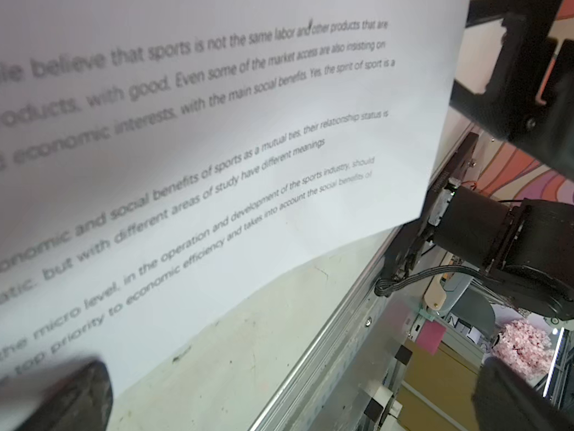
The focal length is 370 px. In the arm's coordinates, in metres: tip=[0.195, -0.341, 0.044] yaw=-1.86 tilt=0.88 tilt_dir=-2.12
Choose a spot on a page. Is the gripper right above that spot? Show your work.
Page: at (107, 76)
Where the gripper would land: (185, 294)
Gap right in the picture ~ -0.005 m
Gap up in the picture ~ 0.068 m
Picture right, in the arm's axes = (cos(yaw), sin(yaw)) = (cos(-1.86), sin(-1.86)) = (-0.285, -0.958)
Picture up, in the arm's axes = (-sin(yaw), cos(yaw)) = (0.958, -0.285)
Move = gap right * picture right + gap up * picture up = -0.005 * (-0.285, -0.958) + 0.068 * (0.958, -0.285) = (0.067, -0.015) m
Target = tip + move = (0.195, -0.341) + (0.067, -0.015) = (0.262, -0.356) m
Length of the move = sqrt(0.067**2 + (-0.015)**2) = 0.069 m
Lined up (within 0.02 m)? 0.069 >= 0.02, so no
